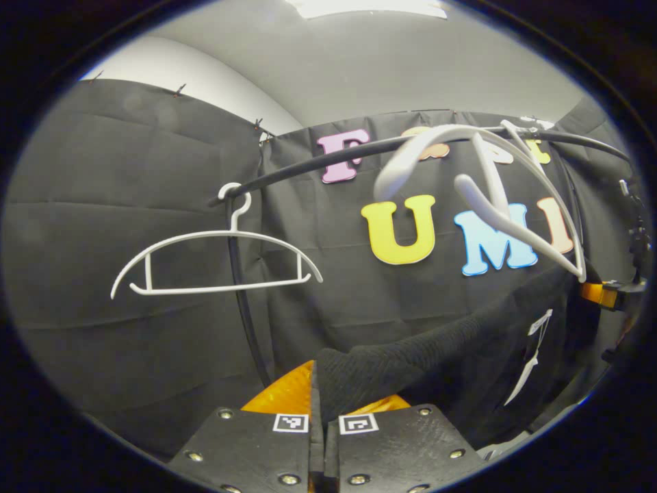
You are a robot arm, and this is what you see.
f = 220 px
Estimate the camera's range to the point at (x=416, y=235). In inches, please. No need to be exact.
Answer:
Somewhere near 34 inches.
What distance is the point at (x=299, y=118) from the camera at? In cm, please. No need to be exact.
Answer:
238 centimetres or so.
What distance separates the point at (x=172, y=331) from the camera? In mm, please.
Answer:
Close to 569 millimetres.
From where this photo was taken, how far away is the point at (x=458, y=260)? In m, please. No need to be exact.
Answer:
Roughly 0.80 metres.
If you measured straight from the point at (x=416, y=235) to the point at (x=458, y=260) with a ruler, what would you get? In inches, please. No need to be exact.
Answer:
Close to 9 inches.
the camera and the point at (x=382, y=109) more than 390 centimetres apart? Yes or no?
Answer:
No
